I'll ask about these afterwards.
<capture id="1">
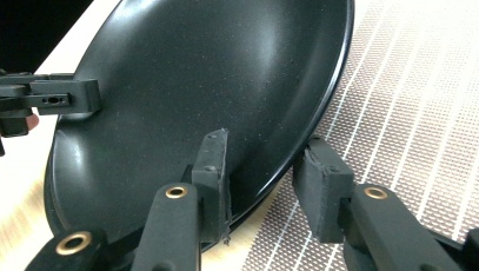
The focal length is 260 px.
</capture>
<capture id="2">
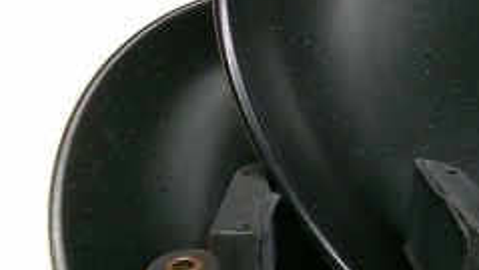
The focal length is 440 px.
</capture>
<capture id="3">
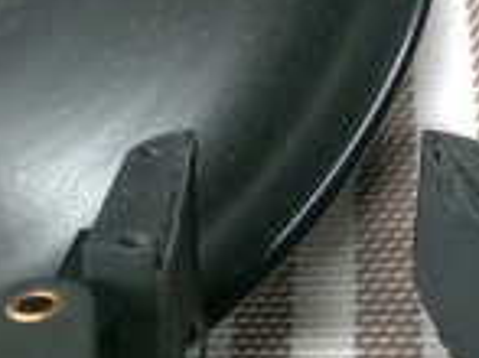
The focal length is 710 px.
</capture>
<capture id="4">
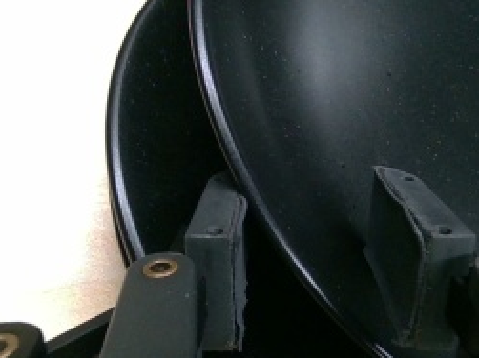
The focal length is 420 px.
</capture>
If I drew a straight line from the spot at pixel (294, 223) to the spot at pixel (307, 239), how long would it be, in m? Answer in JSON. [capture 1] {"value_m": 0.010}
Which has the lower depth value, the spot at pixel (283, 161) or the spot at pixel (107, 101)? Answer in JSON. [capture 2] {"value": "spot at pixel (283, 161)"}
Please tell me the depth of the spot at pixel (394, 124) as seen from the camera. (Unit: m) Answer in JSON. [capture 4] {"value_m": 0.129}
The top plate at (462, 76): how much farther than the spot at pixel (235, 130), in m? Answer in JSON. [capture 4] {"value_m": 0.062}
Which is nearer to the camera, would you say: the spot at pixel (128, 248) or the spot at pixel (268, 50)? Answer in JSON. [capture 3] {"value": "spot at pixel (128, 248)"}
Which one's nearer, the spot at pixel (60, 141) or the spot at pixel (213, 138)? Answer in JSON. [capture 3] {"value": "spot at pixel (213, 138)"}
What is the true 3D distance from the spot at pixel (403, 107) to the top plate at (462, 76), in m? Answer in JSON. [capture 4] {"value_m": 0.041}
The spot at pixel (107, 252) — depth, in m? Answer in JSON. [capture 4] {"value_m": 0.130}
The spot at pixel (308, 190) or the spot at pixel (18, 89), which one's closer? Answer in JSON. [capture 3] {"value": "spot at pixel (308, 190)"}
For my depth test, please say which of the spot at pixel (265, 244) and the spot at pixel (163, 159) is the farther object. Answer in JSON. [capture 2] {"value": "spot at pixel (163, 159)"}
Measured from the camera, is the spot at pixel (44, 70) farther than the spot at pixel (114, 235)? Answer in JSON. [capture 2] {"value": true}
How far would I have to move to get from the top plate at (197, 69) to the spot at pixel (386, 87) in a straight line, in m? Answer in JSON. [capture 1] {"value_m": 0.112}
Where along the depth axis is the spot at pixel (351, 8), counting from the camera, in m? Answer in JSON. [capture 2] {"value_m": 0.130}
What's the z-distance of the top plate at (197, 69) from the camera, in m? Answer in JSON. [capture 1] {"value_m": 0.164}
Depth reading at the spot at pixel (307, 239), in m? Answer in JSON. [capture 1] {"value_m": 0.125}
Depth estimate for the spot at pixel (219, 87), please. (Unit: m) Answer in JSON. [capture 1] {"value_m": 0.143}
